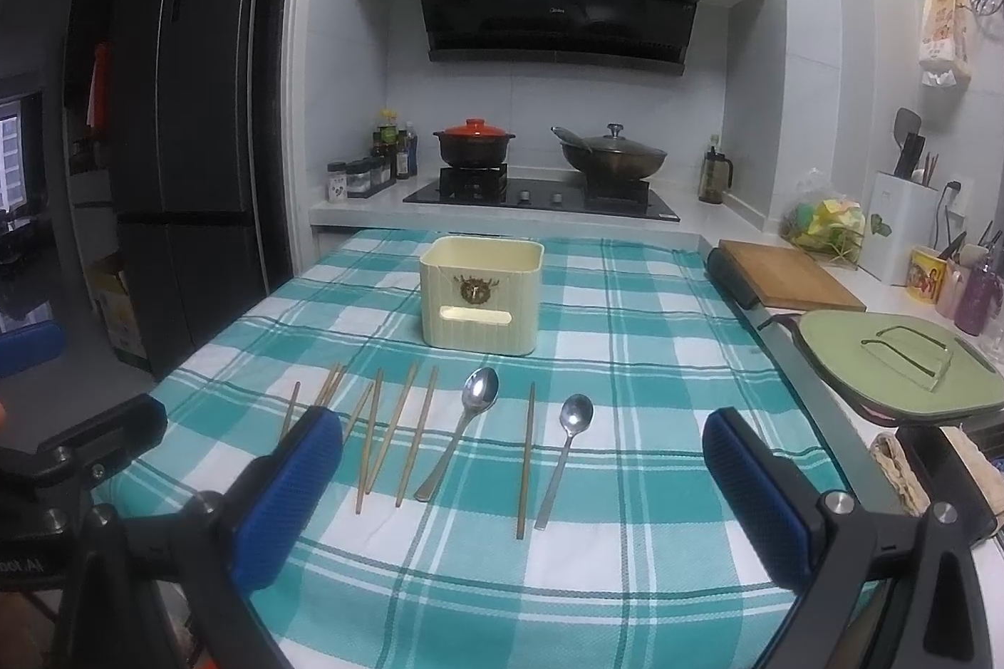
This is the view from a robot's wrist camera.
The chopstick seen at column 430, row 385 to the black pot seen at column 474, row 144, how far, in cm? Answer in JSON.
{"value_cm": 88.0}
Report the depth value at the chopstick seen at column 430, row 385. Use cm. Answer in JSON.
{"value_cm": 51.7}
Depth reading at the black pot seen at column 474, row 144, in cm? Answer in JSON.
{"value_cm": 122.7}
Planning a pinch grasp: is the black pot seen at column 474, row 144 narrower than the 40 centimetres finger gap? Answer in JSON.
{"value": true}
What's the depth of the wok seen at column 613, row 157 in this frame, in cm? Answer in JSON.
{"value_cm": 114.2}
Length of the straight line joining the wok seen at column 613, row 157 and the wooden cutting board seen at column 783, row 276, in cm? Answer in JSON.
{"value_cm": 59.5}
